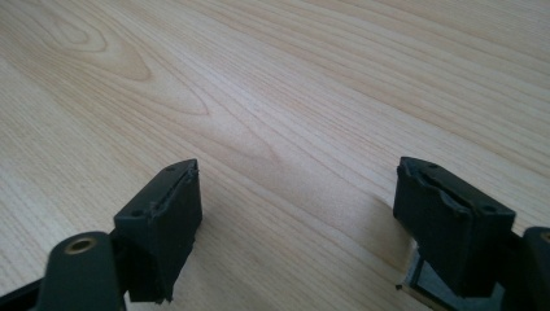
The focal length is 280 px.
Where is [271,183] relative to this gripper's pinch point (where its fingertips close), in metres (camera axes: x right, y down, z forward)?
(-0.010, 0.005, -0.001)

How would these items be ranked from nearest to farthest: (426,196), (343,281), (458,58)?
(426,196)
(343,281)
(458,58)

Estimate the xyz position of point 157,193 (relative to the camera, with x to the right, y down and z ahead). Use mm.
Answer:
(-28, 9, 68)

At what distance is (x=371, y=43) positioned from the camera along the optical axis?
15.5cm

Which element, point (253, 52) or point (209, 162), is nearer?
point (209, 162)

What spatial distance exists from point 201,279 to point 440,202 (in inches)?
2.98

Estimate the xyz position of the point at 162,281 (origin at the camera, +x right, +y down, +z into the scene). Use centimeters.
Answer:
(-2.5, 2.8, 6.2)

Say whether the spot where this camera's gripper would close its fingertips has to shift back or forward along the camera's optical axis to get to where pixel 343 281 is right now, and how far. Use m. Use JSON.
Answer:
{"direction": "back", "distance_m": 0.019}

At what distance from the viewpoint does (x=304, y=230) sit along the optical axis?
102 millimetres

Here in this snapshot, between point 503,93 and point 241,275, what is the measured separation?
14.7 cm

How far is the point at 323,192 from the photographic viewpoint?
11.0 centimetres

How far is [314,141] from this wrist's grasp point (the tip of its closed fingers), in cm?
1.8

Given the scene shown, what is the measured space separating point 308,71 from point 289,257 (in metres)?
0.091

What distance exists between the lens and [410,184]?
3.14 inches

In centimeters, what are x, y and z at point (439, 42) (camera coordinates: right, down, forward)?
(9.1, -6.3, 15.6)

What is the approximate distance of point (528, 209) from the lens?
106 mm

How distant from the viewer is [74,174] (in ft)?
0.372

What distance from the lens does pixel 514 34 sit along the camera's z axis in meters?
0.159

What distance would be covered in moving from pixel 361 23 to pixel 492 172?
0.105 meters

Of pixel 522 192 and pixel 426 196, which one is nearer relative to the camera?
pixel 426 196

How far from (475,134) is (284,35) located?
0.107 m

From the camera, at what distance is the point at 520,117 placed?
0.129m

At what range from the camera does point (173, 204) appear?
0.223 ft

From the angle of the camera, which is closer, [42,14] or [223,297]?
[223,297]

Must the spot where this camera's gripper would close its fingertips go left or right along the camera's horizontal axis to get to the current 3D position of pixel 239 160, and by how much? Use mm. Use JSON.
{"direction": "left", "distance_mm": 23}

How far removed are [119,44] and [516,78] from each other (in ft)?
0.685

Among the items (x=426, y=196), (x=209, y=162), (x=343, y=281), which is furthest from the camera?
(x=209, y=162)
